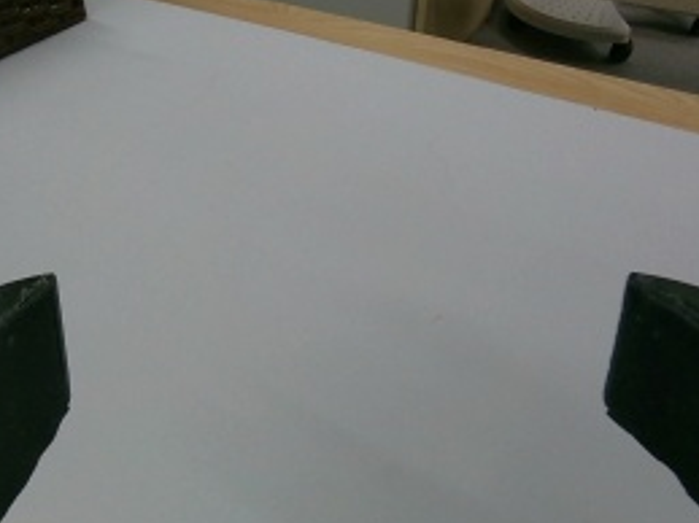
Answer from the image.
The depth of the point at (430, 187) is 338 millimeters.
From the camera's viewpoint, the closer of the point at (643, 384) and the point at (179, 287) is the point at (643, 384).
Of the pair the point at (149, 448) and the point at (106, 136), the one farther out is the point at (106, 136).
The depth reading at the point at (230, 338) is 255 millimeters.
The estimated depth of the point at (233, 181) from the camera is 336 millimeters.
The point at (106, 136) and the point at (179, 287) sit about 154 millimeters from each other.
